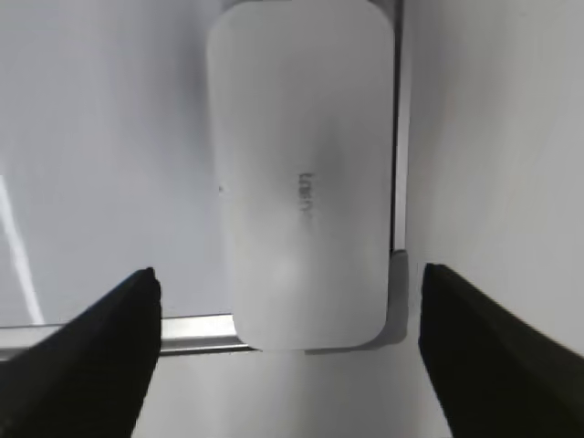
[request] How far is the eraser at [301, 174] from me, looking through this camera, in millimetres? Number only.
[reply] 162
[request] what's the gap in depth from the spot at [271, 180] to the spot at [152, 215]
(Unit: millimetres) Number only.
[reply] 35
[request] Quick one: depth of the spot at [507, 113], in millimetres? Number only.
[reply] 192
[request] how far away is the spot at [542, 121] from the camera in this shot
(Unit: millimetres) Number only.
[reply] 193
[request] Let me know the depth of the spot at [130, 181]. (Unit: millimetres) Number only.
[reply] 192
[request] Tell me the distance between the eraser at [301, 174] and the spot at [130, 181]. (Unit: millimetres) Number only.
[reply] 79
